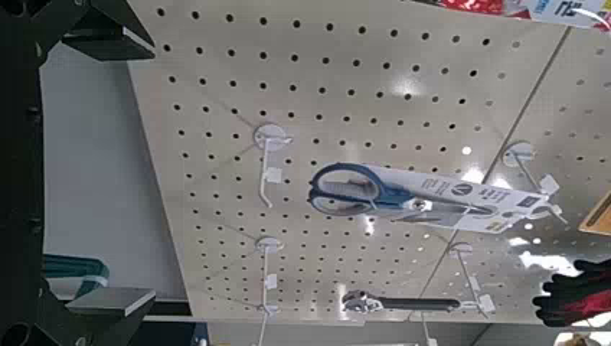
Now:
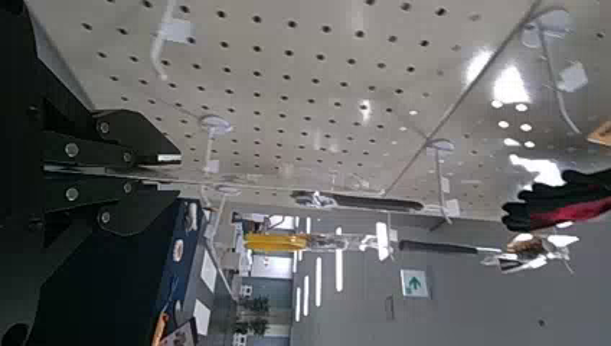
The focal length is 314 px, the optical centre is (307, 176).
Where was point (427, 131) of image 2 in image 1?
[447, 237]
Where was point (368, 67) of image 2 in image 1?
hidden
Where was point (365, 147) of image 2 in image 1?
[395, 255]
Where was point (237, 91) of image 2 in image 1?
[290, 215]
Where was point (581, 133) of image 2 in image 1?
[572, 225]
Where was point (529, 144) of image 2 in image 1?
[537, 241]
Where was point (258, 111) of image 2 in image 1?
[306, 230]
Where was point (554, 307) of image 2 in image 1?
out of view
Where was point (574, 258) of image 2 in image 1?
out of view
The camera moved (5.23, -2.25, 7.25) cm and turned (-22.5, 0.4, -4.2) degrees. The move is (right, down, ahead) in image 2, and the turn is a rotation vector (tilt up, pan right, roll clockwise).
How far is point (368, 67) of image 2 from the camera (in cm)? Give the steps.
Same point in image 1: hidden, so can't triangulate
Depth by eye ≈ 29.5 cm
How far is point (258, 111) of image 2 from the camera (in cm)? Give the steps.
Same point in image 1: (306, 230)
Lens distortion: small
With the camera's turn undone = (306, 230) rotated by (22.5, -0.4, 4.2) degrees = (304, 105)
Shift in x = 304 - 258 = 46 px
Pixels from centre = 304 - 307 = -3 px
Depth = (focal length · move right - pixels from centre · move ahead) / shift = (314 · 5.23 - (-3) · 7.25) / 46 = (1642.22 - (-21.75)) / 46 = 1663.97 / 46 = 36.2 cm
